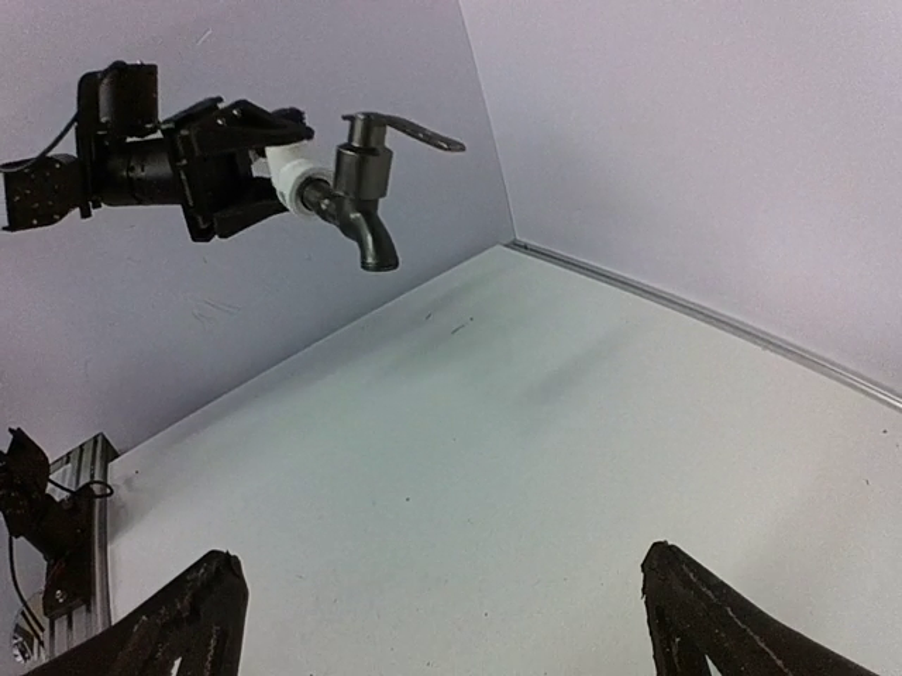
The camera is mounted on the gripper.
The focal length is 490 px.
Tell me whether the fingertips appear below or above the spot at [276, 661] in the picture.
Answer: Above.
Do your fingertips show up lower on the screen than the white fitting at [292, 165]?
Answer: Yes.
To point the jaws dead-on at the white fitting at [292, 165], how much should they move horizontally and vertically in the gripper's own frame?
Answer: 10.3 centimetres left, 5.7 centimetres up.
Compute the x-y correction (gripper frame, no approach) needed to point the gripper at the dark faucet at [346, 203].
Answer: 5.5 centimetres left, 3.9 centimetres up.
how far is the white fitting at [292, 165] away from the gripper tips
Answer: 29.2 centimetres.
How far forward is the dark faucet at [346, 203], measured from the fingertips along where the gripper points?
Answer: 20.7 centimetres.
